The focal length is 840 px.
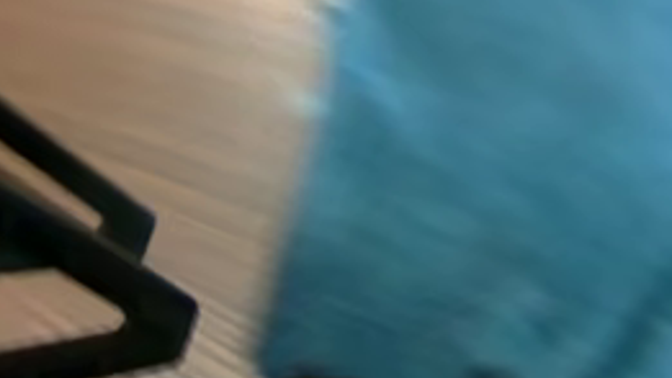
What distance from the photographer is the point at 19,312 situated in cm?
44.1

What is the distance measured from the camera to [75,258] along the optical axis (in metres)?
0.162

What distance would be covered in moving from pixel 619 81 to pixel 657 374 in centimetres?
8.8

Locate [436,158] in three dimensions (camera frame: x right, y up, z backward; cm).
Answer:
(3.5, 1.1, -28.6)

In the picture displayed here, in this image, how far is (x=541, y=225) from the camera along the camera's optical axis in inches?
10.41

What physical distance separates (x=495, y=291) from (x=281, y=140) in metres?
0.136

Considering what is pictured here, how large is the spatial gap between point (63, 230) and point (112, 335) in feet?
0.090

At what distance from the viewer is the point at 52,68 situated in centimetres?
44.5

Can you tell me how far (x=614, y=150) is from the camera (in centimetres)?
25.4

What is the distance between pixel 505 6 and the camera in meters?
0.279

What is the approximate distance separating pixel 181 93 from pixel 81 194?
0.547ft

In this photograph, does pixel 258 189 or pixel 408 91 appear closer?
pixel 408 91

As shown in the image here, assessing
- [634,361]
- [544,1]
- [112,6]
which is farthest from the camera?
[112,6]

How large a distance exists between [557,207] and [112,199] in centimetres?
13.4

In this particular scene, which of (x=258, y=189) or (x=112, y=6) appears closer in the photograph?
(x=258, y=189)

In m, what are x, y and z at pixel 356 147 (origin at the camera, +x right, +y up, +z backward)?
(0.008, 0.015, -0.303)

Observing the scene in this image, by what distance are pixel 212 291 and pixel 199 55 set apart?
0.110m

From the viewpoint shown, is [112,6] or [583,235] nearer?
[583,235]

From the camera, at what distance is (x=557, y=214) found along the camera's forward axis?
0.860 ft

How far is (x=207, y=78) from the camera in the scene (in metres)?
0.393

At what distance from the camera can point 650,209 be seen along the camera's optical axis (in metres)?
0.245

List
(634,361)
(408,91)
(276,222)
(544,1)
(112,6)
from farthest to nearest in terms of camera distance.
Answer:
1. (112,6)
2. (276,222)
3. (408,91)
4. (544,1)
5. (634,361)

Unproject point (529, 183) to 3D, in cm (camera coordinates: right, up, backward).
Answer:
(6.3, 0.2, -26.8)
